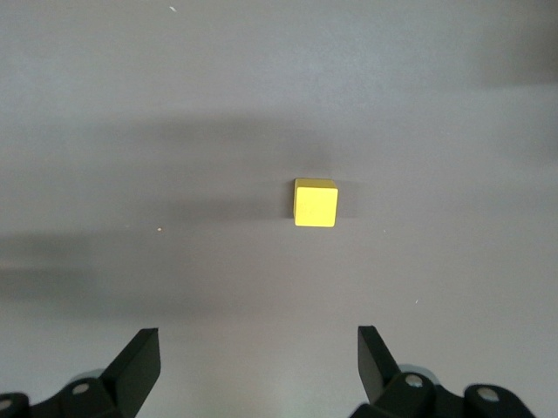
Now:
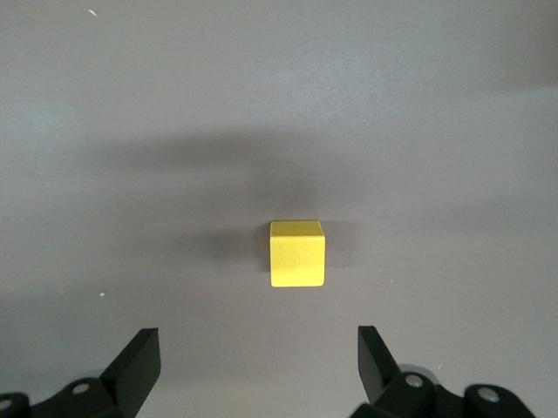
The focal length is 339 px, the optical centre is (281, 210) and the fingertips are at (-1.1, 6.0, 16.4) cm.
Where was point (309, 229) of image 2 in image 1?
[326, 184]
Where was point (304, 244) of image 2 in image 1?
[321, 194]
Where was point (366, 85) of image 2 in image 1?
[376, 77]
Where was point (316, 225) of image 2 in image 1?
[331, 183]
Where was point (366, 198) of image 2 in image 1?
[370, 165]
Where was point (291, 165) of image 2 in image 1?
[314, 136]
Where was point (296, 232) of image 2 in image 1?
[315, 185]
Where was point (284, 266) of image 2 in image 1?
[306, 210]
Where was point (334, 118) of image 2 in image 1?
[349, 101]
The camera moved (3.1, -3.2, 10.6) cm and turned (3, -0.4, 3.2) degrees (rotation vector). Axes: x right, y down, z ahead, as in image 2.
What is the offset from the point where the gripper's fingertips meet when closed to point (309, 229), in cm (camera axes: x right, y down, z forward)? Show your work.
Same point in image 1: (326, 184)
Lens distortion: small
Without the rotation = (326, 184) rotated by (-3, 0.4, -3.2) degrees = (327, 199)
Parallax in y = 199 − 229 = -30 px
Pixels from centre = 199 − 210 = -11 px
Depth = (focal length × move down − pixels from centre × move ahead) / parallax = (339 × (-3.2) − (-11) × 10.6) / (-30) = (-1084.8 − (-116.6)) / (-30) = -968.2 / (-30) = 32.3 cm
Right of the camera = (x − centre x) × depth / focal length = (309 − 281) × 32.3 / 339 = 2.7 cm
Down from the camera = (y − centre y) × depth / focal length = (229 − 210) × 32.3 / 339 = 1.8 cm
Offset = (right, down, depth) − fingertips = (2.7, 1.8, 32.3) − (-1.1, 6.0, 16.4) = (3.8, -4.2, 15.9) cm
Between the fingers? no
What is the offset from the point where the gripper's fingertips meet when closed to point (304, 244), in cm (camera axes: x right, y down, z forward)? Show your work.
Same point in image 1: (321, 194)
Lens distortion: small
Without the rotation = (321, 194) rotated by (-3, 0.4, -3.2) degrees = (323, 209)
Parallax in y = 209 − 244 = -35 px
Pixels from centre = 209 − 210 = -1 px
Depth = (focal length × move down − pixels from centre × move ahead) / parallax = (339 × (-3.2) − (-1) × 10.6) / (-35) = (-1084.8 − (-10.6)) / (-35) = -1074.2 / (-35) = 30.7 cm
Right of the camera = (x − centre x) × depth / focal length = (304 − 281) × 30.7 / 339 = 2.1 cm
Down from the camera = (y − centre y) × depth / focal length = (244 − 210) × 30.7 / 339 = 3.1 cm
Offset = (right, down, depth) − fingertips = (2.1, 3.1, 30.7) − (-1.1, 6.0, 16.4) = (3.2, -2.9, 14.3) cm
Between the fingers? no
